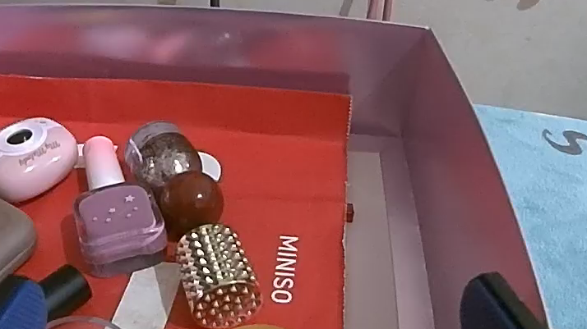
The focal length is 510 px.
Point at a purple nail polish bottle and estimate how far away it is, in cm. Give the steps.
Pixel: (119, 226)
Endpoints: (75, 213), (151, 196)
Size in pixels = √((151 − 75)² + (213 − 196)²) = 78 px
Physical size ≈ 3.2 cm
Depth = focal length × physical size ÷ size in pixels = 510 × 3.2 ÷ 78 = 20.9 cm
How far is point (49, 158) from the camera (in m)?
0.221
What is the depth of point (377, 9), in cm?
111.9
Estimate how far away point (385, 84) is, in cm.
25.5
